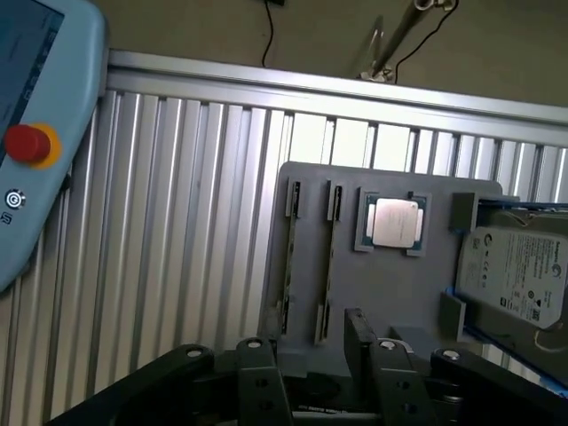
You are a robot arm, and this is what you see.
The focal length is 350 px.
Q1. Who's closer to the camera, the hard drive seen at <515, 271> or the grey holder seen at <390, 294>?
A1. That's the hard drive.

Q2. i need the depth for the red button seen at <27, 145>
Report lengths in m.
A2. About 0.268 meters.

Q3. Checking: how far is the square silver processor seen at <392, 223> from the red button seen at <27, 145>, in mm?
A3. 305 millimeters

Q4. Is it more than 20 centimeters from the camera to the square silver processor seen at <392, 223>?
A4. yep

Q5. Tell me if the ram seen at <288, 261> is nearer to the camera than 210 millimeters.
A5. nope

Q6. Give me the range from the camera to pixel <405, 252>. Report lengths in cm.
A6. I'd estimate 32.3 centimeters.

